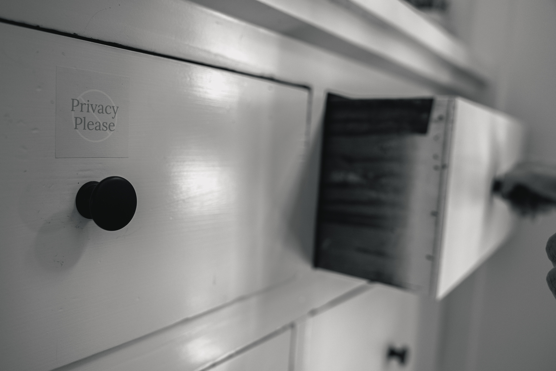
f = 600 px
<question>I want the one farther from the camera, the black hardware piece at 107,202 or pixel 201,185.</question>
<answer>Pixel 201,185 is more distant.</answer>
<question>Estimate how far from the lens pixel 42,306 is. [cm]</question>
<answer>36.1 cm from the camera.</answer>
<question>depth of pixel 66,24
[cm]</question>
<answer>About 35.3 cm from the camera.</answer>
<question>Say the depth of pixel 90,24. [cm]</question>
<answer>Roughly 36.4 cm from the viewpoint.</answer>
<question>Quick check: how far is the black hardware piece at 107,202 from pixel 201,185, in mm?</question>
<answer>It's about 105 mm.</answer>
